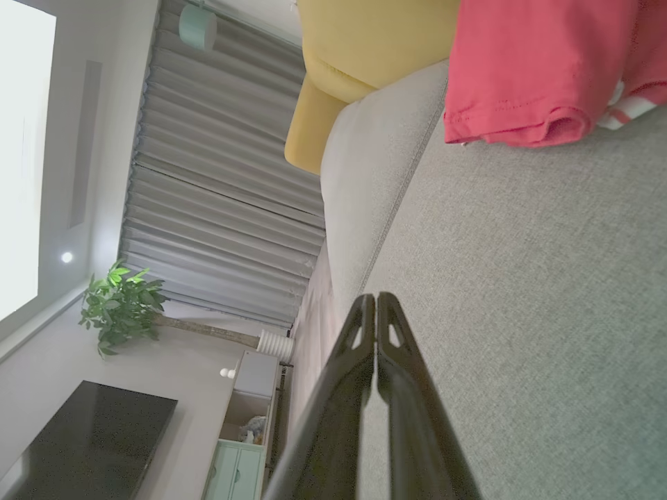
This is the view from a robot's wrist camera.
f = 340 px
> i need the depth for the spot at (347, 60)
A rough figure will do.
120 cm
> Ranking the spot at (216, 187) and the spot at (267, 17) by distance from the camera, which comes out farther?
the spot at (216, 187)
> how far the spot at (347, 60) from the spot at (19, 245)
A rough figure will do.
311 cm
> Depth estimate for the spot at (245, 207), please. A rough figure will do.
381 cm
> Which of the spot at (19, 245) and the spot at (342, 68) is at the front, depth-wise?
the spot at (342, 68)
> How far is the spot at (183, 252) from where the picture was taken? A rough figure will do.
395 cm
